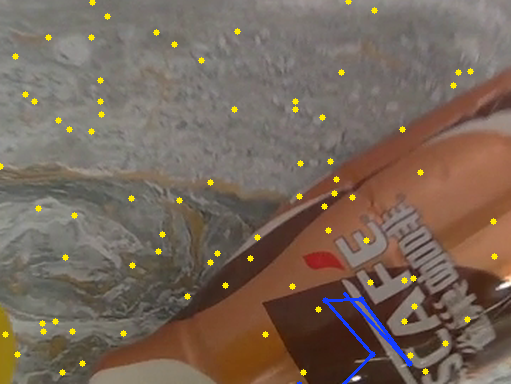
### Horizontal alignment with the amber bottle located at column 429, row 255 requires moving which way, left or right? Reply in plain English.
That's right.

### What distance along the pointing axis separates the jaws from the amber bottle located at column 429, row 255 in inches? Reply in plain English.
0.8 in forward.

